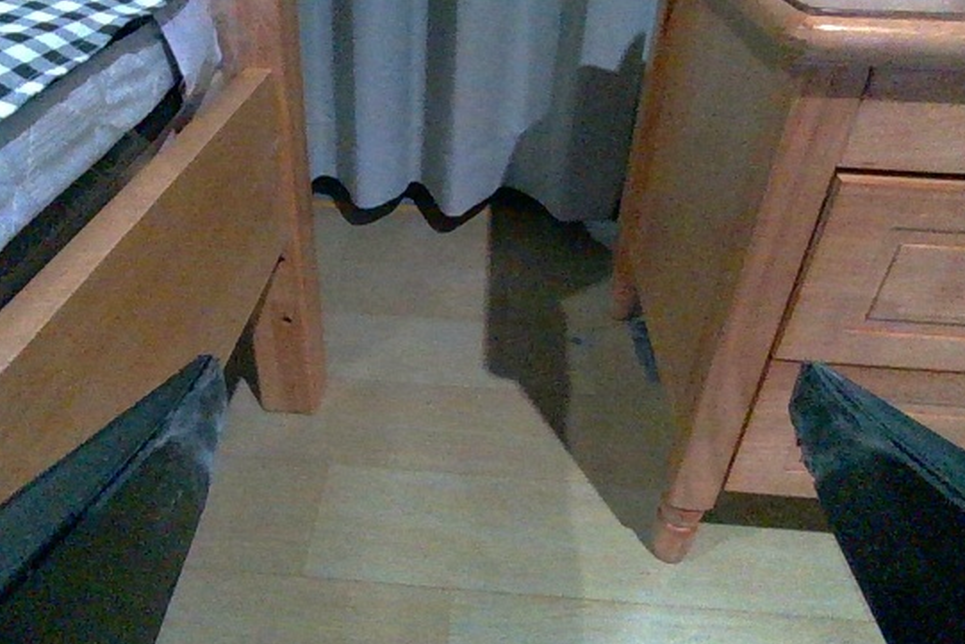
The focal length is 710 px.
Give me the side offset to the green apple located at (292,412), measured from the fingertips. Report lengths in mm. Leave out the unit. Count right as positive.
not visible
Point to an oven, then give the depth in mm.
not in the image
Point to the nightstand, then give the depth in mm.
(766,154), 430 millimetres
